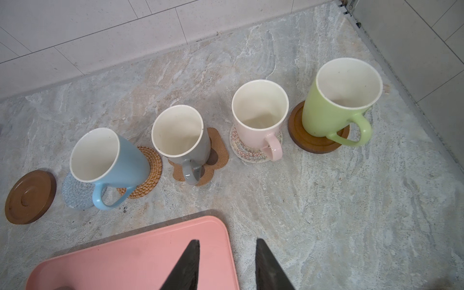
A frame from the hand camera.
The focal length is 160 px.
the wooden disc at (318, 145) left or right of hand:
right
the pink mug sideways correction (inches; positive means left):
-2.2
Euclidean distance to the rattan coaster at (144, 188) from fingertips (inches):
11.5
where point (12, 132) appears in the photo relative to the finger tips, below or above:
above
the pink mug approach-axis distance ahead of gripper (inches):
8.6
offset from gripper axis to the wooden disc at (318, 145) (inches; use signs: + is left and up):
-6.8, -1.4
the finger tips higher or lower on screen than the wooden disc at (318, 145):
lower
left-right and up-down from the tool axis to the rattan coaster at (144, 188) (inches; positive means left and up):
6.6, -4.8
